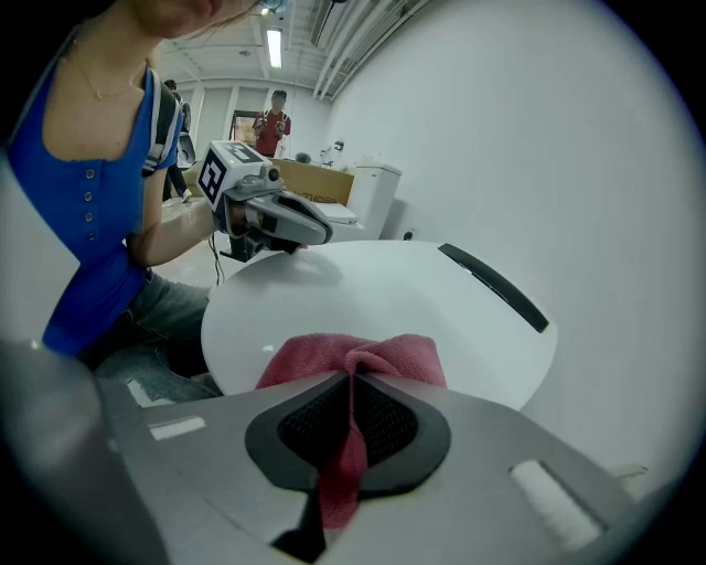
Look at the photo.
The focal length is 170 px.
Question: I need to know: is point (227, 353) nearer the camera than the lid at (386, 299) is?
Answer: Yes.

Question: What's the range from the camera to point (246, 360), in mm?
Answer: Maybe 116 mm.

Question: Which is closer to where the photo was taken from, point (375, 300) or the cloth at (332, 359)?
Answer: Pretty sure it's the cloth at (332, 359).

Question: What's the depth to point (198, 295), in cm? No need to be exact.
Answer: Roughly 30 cm from the viewpoint.

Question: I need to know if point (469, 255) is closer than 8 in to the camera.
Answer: No.

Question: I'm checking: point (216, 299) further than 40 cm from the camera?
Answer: No.

